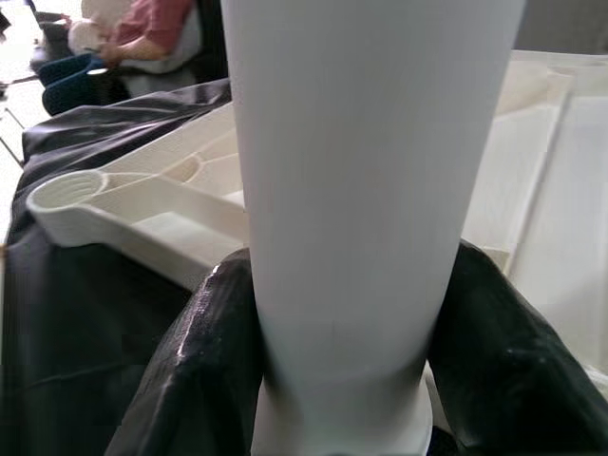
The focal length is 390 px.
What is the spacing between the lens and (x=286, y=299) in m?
0.062

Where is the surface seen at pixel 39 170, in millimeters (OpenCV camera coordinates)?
(-242, -49, 345)

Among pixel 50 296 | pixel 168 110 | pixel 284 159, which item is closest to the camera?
pixel 284 159

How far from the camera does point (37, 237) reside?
0.238 m

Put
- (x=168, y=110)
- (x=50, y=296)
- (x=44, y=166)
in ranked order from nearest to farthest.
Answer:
(x=50, y=296) → (x=44, y=166) → (x=168, y=110)

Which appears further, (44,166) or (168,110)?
(168,110)

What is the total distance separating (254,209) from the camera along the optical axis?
0.060 metres

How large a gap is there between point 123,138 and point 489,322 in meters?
0.423

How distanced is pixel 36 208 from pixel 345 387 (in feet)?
0.728

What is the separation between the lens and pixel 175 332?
61mm

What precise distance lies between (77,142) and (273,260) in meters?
0.430

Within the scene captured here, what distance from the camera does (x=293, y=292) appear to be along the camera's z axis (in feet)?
0.199

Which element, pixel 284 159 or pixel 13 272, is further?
pixel 13 272

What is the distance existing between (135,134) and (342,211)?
41.6 cm

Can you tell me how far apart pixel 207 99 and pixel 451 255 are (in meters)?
0.495

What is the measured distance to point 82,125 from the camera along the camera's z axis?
441 mm

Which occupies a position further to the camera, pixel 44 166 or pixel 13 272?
pixel 44 166

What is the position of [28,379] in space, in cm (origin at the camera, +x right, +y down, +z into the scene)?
(-12.5, 7.0, 17.2)

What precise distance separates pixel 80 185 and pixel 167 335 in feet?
0.699

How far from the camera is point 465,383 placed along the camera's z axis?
6.2 centimetres

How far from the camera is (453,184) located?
0.056 meters

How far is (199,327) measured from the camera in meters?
0.060

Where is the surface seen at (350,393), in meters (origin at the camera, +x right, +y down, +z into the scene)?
(0.008, 0.031, 0.070)
